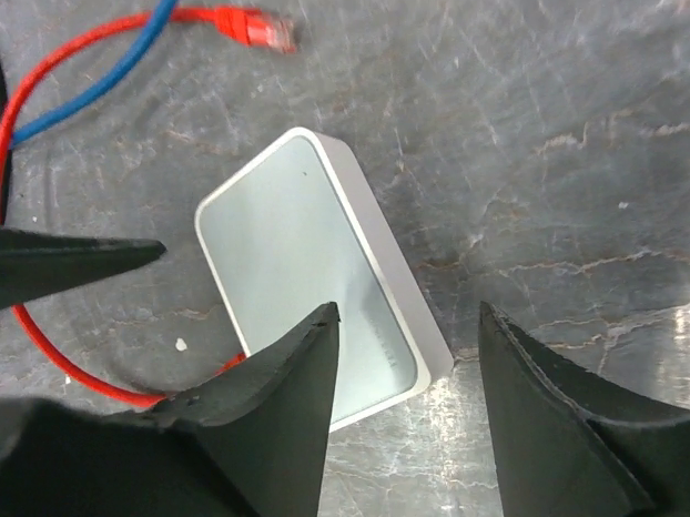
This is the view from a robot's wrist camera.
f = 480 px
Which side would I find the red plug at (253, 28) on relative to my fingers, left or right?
Left.

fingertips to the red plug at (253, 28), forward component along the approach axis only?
0.118 m.

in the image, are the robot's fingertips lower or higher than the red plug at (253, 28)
Lower.

